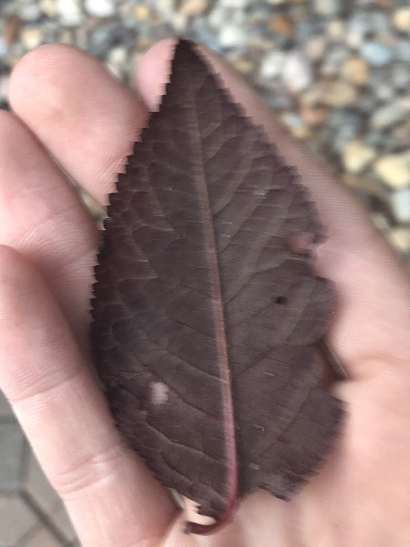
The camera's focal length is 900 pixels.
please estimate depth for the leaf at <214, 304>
Approx. 0.180 m
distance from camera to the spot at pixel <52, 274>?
Approx. 0.198 m
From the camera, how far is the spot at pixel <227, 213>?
Approx. 0.179 m
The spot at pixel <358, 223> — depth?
Approx. 0.194 m
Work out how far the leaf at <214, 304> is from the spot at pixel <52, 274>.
Approx. 0.040 m
